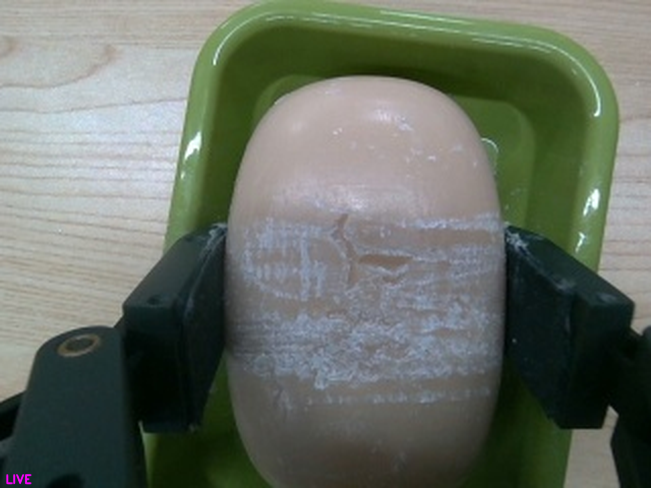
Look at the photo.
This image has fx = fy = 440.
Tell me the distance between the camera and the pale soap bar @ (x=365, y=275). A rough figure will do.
~7 centimetres
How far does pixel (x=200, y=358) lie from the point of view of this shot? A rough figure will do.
~7 centimetres
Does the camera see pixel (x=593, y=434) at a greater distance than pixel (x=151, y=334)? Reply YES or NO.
YES
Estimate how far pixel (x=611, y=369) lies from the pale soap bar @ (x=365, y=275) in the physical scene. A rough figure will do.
~4 centimetres
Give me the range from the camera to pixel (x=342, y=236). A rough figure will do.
~7 centimetres
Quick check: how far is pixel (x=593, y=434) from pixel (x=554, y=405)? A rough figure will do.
~7 centimetres
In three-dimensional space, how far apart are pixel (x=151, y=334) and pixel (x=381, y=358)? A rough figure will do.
~4 centimetres
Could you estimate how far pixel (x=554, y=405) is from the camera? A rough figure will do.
~7 centimetres
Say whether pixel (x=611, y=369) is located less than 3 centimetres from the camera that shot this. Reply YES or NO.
NO
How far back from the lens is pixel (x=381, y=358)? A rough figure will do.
~8 centimetres
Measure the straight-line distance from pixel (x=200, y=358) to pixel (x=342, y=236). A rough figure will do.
~3 centimetres
